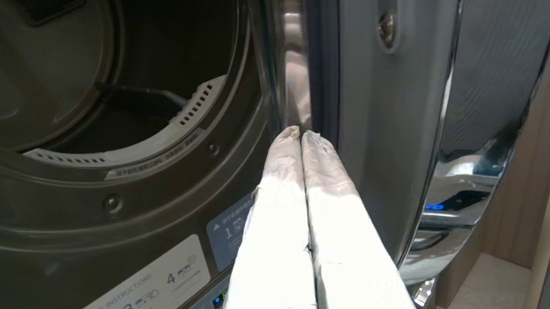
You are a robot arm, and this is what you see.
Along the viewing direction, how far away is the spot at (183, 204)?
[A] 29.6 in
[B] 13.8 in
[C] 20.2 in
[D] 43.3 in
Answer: [C]
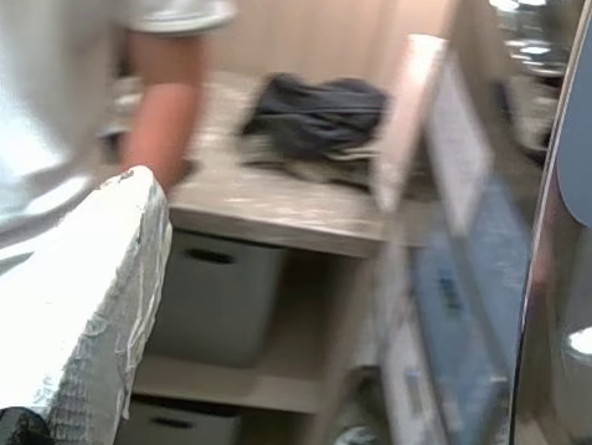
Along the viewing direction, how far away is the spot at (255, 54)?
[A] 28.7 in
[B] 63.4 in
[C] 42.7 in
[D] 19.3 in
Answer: [B]
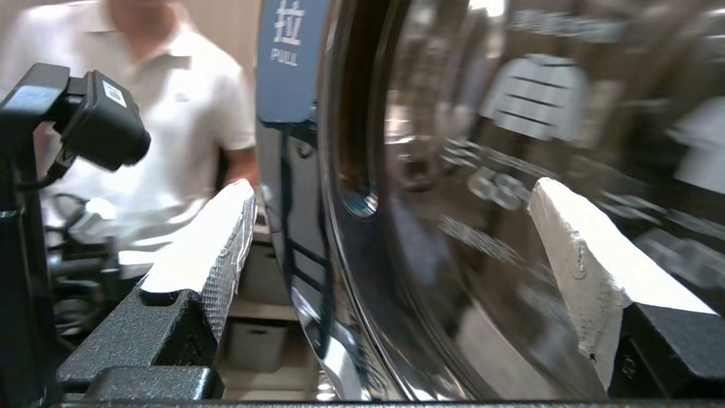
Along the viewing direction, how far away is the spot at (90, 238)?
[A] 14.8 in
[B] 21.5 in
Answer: [B]
